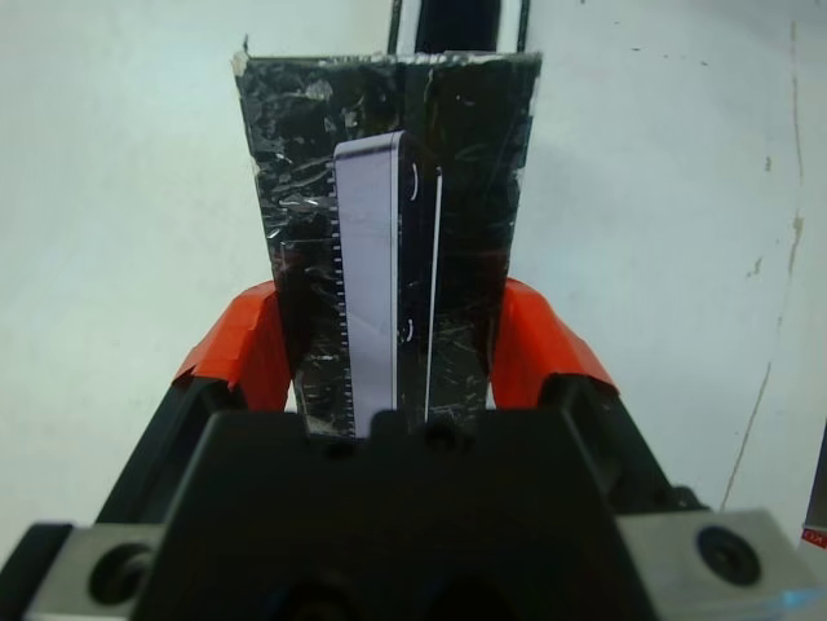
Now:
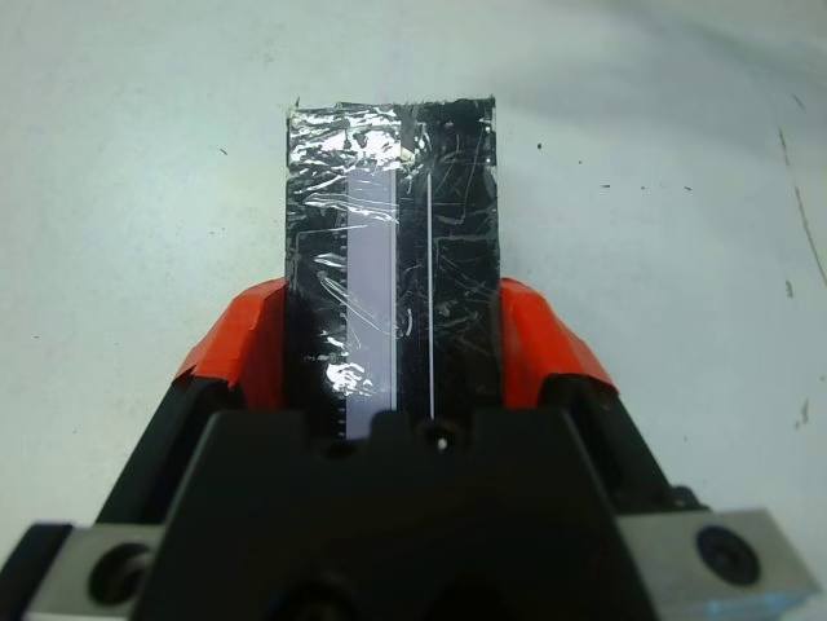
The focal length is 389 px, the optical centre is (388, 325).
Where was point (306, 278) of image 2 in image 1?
moved
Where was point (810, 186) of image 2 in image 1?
[807, 77]
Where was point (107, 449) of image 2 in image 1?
[184, 246]
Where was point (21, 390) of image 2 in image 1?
[100, 190]
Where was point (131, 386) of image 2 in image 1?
[200, 194]
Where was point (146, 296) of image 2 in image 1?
[207, 113]
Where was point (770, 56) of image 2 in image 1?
out of view
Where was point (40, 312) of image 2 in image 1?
[109, 120]
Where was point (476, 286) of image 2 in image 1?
moved
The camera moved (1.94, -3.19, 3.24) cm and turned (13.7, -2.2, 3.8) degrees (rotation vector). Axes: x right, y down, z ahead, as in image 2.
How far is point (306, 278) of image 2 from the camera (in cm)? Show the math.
In image 1: it moved, so can't triangulate
Depth: about 11.5 cm
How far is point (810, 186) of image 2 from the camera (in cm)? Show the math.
In image 1: (807, 77)
Lens distortion: too large to triangulate
Depth: about 18.3 cm
